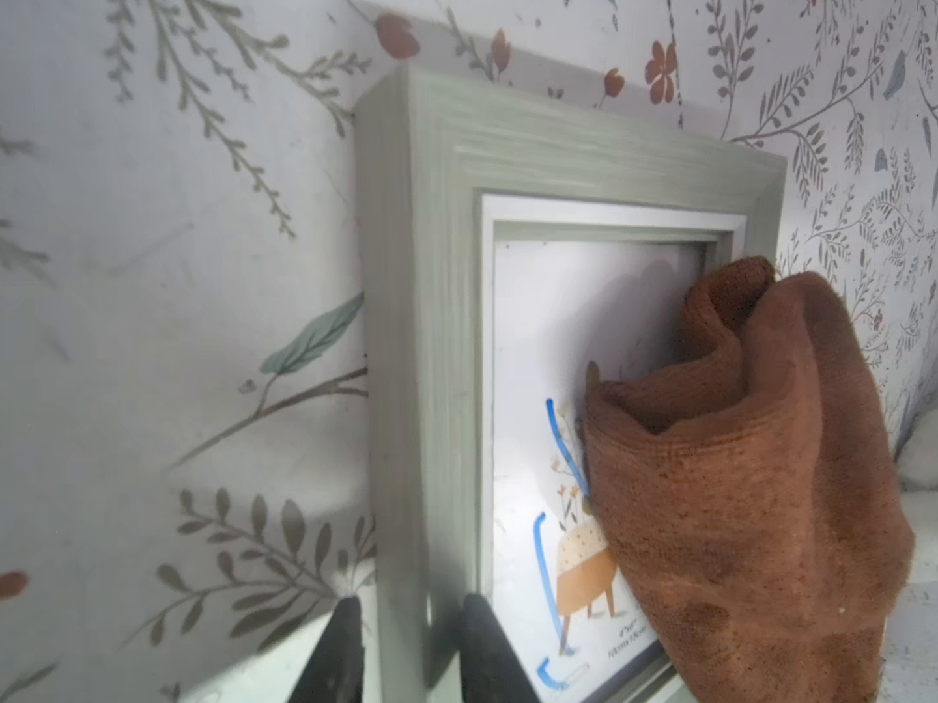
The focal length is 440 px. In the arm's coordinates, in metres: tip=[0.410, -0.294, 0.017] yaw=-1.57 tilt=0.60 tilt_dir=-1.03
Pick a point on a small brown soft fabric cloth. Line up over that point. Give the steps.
Small brown soft fabric cloth: pixel (744, 487)
Spot straight below the gripper: (422, 617)
Error right in the picture: about 0.077 m
Error up in the picture: about 0.021 m
Picture right, in the arm's axes = (cos(yaw), sin(yaw)) = (cos(-1.57), sin(-1.57)) = (0.001, -1.000)
Picture up, in the arm's axes = (-sin(yaw), cos(yaw)) = (1.000, 0.001)
Move = error right * picture right + error up * picture up = 0.077 * (0.001, -1.000) + 0.021 * (1.000, 0.001) = (0.021, -0.077) m
New position = tip + move = (0.410, -0.294) + (0.021, -0.077) = (0.431, -0.371) m
Length of the move = sqrt(0.021^2 + (-0.077)^2) = 0.080 m
Lined up before moving (within 0.02 m)? 0.080 >= 0.02, so no
